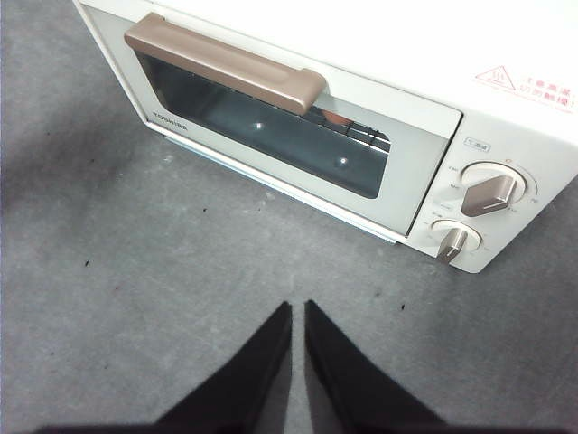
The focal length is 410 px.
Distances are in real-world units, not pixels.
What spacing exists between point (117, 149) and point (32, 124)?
4.70 inches

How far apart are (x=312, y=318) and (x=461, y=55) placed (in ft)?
0.61

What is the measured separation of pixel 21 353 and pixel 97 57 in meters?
0.38

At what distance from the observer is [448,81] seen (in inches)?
8.54

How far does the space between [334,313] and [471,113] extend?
0.22m

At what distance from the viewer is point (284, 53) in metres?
0.24

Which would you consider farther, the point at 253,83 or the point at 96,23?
the point at 96,23

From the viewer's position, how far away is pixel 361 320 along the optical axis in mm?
361

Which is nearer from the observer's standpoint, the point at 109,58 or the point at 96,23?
the point at 96,23

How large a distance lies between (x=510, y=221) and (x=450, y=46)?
0.12 m

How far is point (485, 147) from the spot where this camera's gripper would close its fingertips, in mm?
160

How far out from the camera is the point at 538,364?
1.104 ft

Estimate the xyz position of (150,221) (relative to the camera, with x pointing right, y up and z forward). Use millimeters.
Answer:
(-150, -6, 419)

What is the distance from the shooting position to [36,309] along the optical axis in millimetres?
381

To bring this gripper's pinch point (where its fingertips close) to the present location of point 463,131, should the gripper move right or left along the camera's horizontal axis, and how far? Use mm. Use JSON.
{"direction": "right", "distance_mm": 91}

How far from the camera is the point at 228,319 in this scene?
368 millimetres

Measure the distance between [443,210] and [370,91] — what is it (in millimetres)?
108

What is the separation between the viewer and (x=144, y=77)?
0.37 meters

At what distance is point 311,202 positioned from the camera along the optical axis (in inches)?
15.46

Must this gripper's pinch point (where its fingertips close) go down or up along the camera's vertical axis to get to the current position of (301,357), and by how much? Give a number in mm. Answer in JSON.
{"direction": "down", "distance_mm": 91}

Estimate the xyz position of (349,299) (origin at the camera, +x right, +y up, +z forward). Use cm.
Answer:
(4.9, -7.7, 37.1)

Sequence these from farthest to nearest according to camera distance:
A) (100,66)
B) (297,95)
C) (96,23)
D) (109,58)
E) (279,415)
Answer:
(100,66), (109,58), (96,23), (297,95), (279,415)

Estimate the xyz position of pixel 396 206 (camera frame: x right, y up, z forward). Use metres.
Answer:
(0.080, 0.007, 0.325)

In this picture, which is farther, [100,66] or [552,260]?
[100,66]

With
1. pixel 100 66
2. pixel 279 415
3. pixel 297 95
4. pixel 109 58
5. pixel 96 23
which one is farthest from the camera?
pixel 100 66

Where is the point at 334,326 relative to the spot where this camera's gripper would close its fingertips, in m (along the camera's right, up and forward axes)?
(0.009, 0.002, -0.021)

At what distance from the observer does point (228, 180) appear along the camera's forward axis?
438 millimetres
